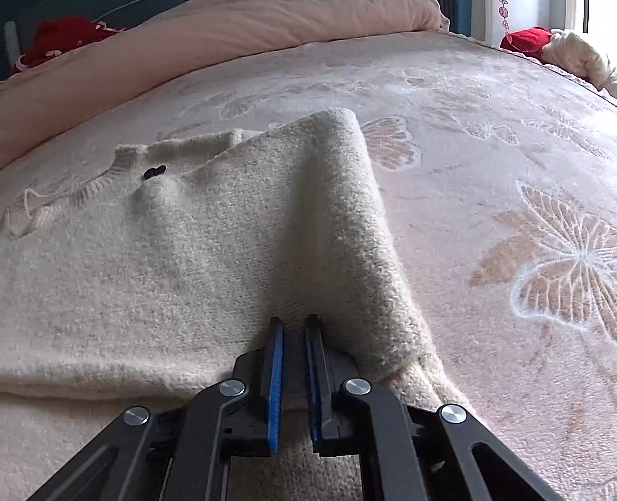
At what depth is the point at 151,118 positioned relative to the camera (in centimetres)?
40.0

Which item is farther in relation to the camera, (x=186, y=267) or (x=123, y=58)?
(x=123, y=58)

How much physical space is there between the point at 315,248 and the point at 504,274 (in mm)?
109

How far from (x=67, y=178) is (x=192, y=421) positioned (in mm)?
395

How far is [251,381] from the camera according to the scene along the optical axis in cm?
8.4

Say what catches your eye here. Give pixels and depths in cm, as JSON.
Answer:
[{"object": "pink duvet", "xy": [243, 26], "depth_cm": 61.6}, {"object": "pink butterfly bedspread", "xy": [544, 196], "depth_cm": 19.5}]

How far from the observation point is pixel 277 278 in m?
0.147

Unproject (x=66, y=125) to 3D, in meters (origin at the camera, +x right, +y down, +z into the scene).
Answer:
(-0.546, -0.286, 0.498)

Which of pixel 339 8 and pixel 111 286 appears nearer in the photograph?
pixel 111 286

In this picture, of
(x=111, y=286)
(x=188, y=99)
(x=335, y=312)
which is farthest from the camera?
(x=188, y=99)

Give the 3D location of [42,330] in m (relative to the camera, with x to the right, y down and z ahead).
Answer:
(-0.169, 0.052, 0.137)

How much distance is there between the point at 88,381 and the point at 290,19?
888mm

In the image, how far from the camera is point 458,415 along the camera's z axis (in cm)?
6.5

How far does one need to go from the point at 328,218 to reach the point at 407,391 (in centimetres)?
8.8

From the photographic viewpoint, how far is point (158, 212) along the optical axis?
0.192 metres

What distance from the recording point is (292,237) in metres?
0.160

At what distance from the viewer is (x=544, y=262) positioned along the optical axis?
0.152 metres

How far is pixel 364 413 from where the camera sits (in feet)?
0.231
